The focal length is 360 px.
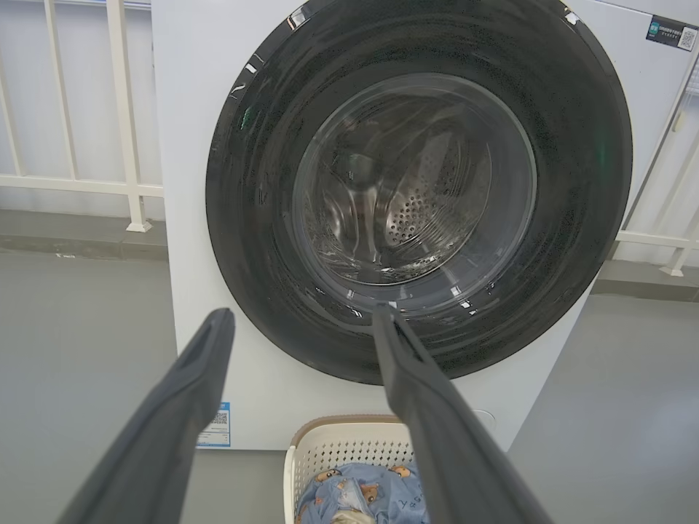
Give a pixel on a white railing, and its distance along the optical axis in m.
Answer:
(4, 109), 0.870 m

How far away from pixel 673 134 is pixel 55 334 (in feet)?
5.885

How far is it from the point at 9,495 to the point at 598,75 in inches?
34.51

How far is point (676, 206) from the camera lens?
1.266 metres

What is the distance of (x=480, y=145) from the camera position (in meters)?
0.412

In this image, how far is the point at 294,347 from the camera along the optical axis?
0.447 m

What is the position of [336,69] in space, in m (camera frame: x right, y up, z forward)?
(-0.012, 0.175, 0.322)

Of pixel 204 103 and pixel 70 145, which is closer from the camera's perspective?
pixel 204 103

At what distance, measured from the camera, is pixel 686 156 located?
119.0 centimetres

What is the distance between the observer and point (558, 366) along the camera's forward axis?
94.0 centimetres

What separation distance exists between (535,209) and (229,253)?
1.124 feet

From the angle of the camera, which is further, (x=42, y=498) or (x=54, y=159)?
(x=54, y=159)

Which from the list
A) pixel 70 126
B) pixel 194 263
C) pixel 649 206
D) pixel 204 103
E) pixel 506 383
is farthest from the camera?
pixel 649 206

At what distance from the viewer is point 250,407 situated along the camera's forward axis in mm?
516

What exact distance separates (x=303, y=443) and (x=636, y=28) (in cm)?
61.3

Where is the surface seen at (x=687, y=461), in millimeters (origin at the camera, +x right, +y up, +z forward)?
(647, -382, 724)

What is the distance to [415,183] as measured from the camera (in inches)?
17.36

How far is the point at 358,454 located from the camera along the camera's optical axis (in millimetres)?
547
